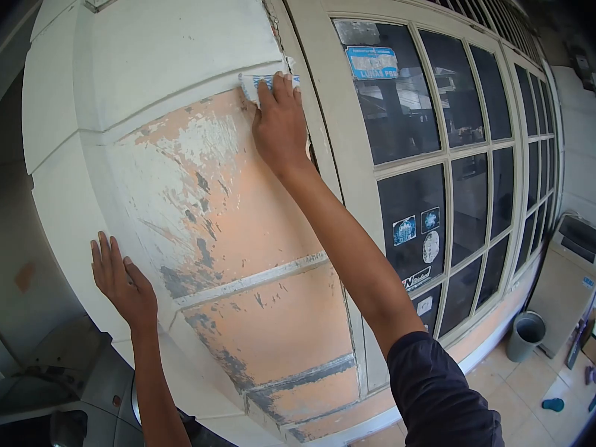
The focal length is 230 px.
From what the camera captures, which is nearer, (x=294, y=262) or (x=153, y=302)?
(x=153, y=302)

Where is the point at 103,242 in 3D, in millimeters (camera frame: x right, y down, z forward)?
(-269, 23, 231)

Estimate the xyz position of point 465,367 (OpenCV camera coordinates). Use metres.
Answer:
(1.084, 0.902, 0.942)

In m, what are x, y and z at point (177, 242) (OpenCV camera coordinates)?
(-0.197, 0.030, 0.338)

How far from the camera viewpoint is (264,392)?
50.8cm

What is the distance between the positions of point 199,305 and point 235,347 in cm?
13.3

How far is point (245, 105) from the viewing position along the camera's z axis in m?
0.306

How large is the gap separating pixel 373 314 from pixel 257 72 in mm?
381

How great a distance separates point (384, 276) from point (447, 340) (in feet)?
2.776

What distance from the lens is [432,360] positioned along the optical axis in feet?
0.581

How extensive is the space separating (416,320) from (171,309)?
1.293ft

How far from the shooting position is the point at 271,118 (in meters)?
0.269

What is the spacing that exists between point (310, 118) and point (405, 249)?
14.18 inches

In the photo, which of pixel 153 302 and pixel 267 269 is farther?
pixel 267 269

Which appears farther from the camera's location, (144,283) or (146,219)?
(146,219)

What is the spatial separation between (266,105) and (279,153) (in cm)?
6.9

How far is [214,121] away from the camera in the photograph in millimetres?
302

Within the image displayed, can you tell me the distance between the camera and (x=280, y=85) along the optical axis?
0.965 ft

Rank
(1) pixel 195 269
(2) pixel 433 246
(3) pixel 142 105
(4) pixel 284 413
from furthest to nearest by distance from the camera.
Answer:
1. (4) pixel 284 413
2. (2) pixel 433 246
3. (1) pixel 195 269
4. (3) pixel 142 105

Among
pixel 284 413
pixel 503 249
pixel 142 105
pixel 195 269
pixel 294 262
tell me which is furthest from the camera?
pixel 503 249

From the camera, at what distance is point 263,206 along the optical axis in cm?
35.9

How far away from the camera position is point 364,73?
354 millimetres

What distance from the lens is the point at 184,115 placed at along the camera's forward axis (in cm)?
28.7
